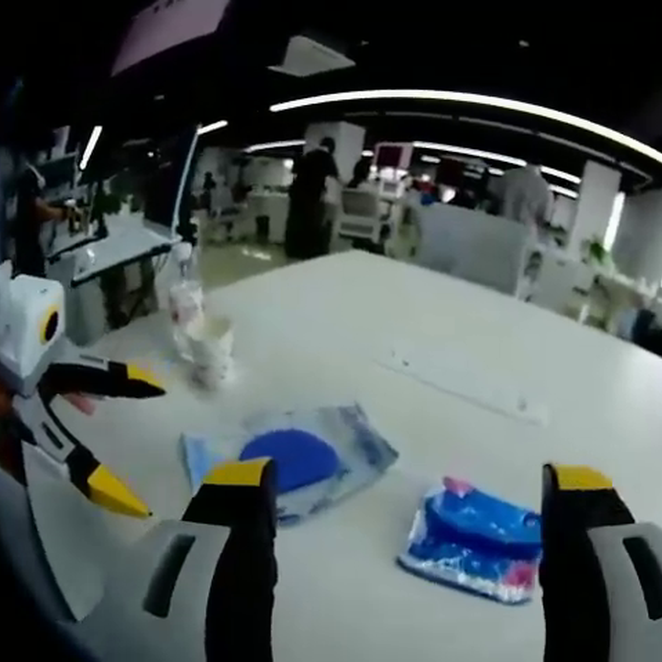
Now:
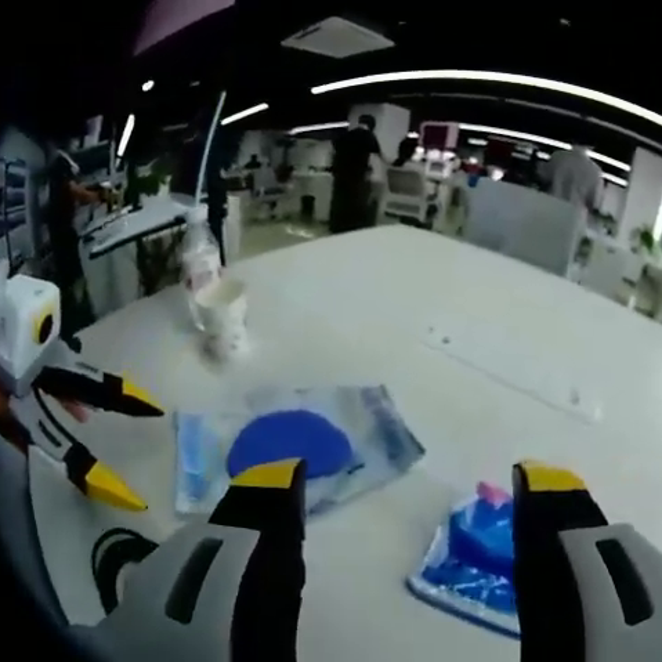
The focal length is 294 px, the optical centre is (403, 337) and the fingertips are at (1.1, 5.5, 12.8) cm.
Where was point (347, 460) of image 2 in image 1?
[335, 467]
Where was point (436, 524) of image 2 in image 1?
[414, 510]
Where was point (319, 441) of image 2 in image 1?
[310, 453]
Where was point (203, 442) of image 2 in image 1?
[211, 462]
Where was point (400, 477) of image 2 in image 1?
[380, 478]
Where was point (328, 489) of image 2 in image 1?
[324, 491]
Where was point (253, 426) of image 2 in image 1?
[252, 445]
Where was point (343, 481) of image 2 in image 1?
[335, 485]
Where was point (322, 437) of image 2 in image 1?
[312, 450]
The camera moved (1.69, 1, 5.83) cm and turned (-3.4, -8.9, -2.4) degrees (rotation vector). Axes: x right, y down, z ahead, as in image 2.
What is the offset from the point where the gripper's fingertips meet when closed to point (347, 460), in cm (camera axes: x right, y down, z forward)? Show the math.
Match in image 1: (335, 467)
Lens distortion: too large to triangulate
Depth ≈ 22.6 cm
Right of the camera ≈ -4.7 cm
Down from the camera ≈ 10.3 cm
From the fingertips = (right, down, depth) - fingertips = (-4.7, 10.3, 22.6) - (1.1, 5.5, 12.8) = (-5.8, 4.8, 9.8) cm
Would closing now pinch that exact spot? no
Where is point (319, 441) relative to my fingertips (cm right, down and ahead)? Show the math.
Match in image 1: (310, 453)
Lens distortion: too large to triangulate
Depth ≈ 23.5 cm
Right of the camera ≈ -7.3 cm
Down from the camera ≈ 9.0 cm
From the fingertips = (right, down, depth) - fingertips = (-7.3, 9.0, 23.5) - (1.1, 5.5, 12.8) = (-8.4, 3.5, 10.7) cm
Would closing now pinch that exact spot? no
